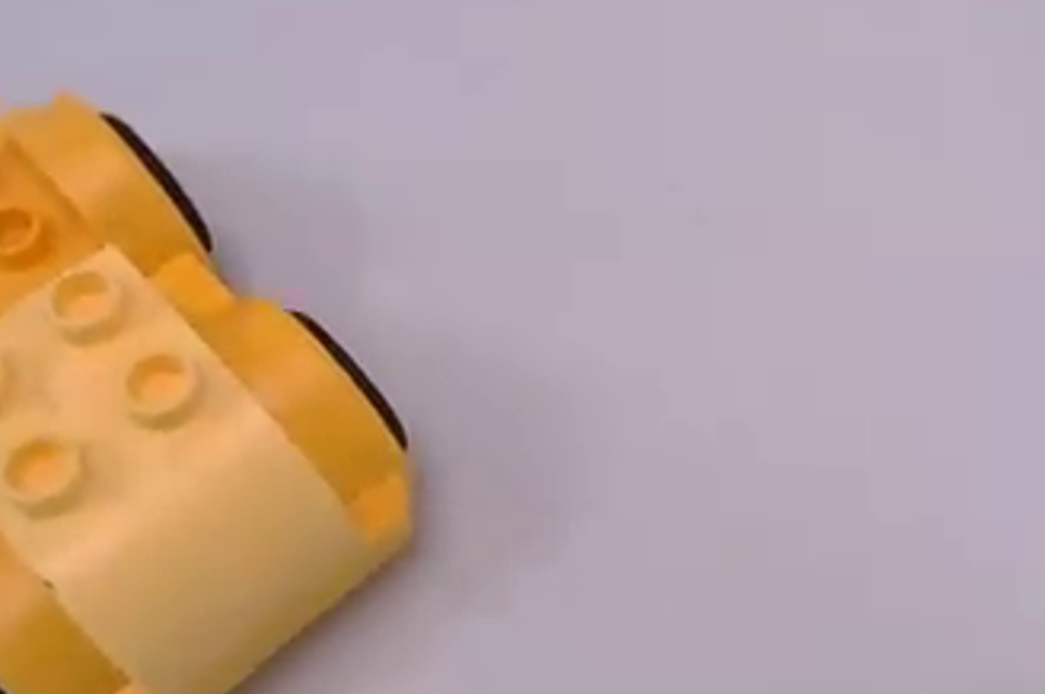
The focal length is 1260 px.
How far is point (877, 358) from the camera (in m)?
0.20
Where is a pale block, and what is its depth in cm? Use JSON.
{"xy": [141, 463], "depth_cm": 14.9}
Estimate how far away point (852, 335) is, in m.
0.20
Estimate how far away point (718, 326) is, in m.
0.20
